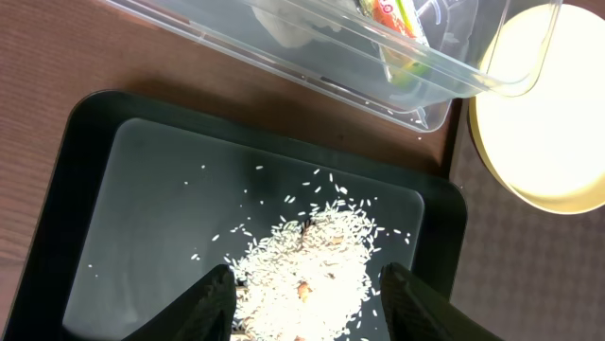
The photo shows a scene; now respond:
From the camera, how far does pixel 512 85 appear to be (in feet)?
0.54

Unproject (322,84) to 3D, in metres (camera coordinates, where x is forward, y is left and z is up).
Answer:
(0.246, -0.014, 0.069)

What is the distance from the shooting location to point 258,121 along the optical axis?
0.779ft

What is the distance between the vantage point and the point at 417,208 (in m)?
0.26

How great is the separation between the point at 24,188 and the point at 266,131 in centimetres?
16.8

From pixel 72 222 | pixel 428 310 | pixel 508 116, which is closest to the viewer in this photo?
pixel 428 310

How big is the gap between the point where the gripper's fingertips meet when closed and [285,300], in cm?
15.3

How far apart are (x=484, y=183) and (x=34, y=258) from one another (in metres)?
0.33

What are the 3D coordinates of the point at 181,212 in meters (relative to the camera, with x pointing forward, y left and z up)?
(0.223, 0.090, -0.030)

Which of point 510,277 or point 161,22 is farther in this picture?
point 510,277

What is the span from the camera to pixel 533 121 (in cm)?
28.3

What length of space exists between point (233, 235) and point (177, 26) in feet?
0.53

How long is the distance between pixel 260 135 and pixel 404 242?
0.484 ft

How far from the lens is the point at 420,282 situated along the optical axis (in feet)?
0.25

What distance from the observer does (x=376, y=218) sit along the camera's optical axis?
252mm

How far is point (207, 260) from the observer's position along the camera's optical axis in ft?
0.74

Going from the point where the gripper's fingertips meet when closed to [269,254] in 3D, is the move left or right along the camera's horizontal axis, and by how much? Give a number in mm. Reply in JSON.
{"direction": "left", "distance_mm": 25}

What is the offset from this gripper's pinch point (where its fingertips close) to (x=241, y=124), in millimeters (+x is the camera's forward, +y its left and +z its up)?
(115, 42, 66)

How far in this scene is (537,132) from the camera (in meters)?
0.28

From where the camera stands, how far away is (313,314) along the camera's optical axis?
0.781 ft

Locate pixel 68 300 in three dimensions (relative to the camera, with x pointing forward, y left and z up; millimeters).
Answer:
(208, 162, -89)

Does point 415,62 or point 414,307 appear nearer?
point 414,307

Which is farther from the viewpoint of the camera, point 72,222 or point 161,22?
point 161,22

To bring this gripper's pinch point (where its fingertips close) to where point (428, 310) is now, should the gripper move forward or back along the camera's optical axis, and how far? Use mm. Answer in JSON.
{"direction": "back", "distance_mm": 32}

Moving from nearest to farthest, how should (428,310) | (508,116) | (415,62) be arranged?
(428,310) < (415,62) < (508,116)

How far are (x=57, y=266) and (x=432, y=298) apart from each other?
0.742 ft

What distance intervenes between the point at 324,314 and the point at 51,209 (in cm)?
19.7
